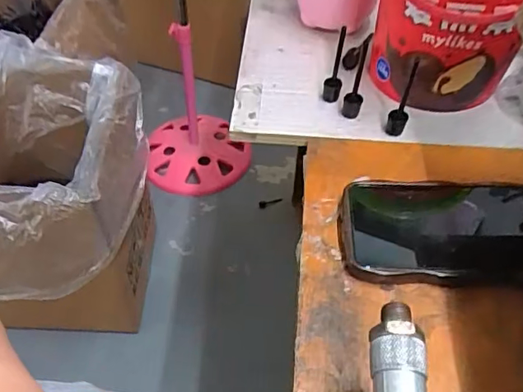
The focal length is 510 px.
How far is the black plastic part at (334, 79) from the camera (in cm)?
40.9
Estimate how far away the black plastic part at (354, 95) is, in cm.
40.1
